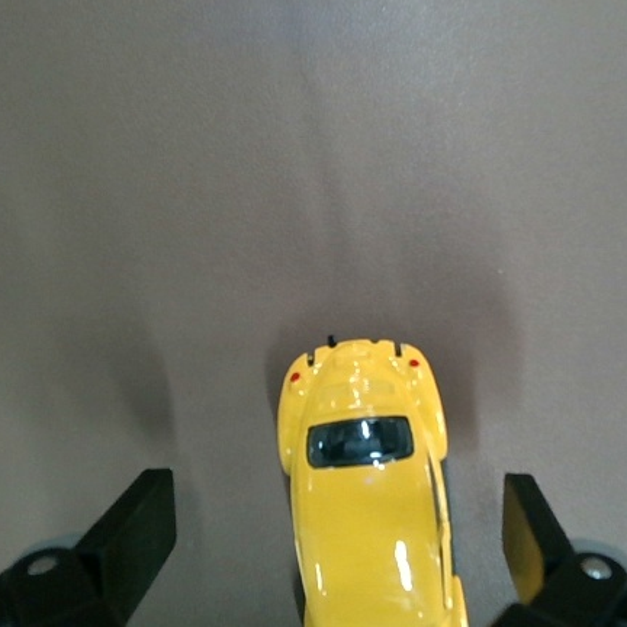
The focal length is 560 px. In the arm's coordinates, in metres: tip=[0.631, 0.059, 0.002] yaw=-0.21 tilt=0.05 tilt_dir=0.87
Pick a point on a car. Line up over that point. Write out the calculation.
Car: pixel (370, 498)
Spot straight below the gripper: (343, 485)
Error right in the image ≈ 0.008 m
Error up in the image ≈ 0.007 m (measured parallel to the ground, though from here the point appears below the landing spot)
Image right, in the arm's axes = (cos(yaw), sin(yaw)) = (cos(-0.21), sin(-0.21)) = (0.978, -0.208)
Image up, in the arm's axes = (-sin(yaw), cos(yaw)) = (0.208, 0.978)
Move = error right × image right + error up × image up = 0.008 × (0.978, -0.208) + 0.007 × (0.208, 0.978) = (0.009, 0.005) m
New position = tip + move = (0.631, 0.059) + (0.009, 0.005) = (0.640, 0.064) m
Length of the move = √(0.009² + 0.005²) = 0.010 m
Lined up before the move (within 0.02 m)? 0.010 < 0.02, so yes
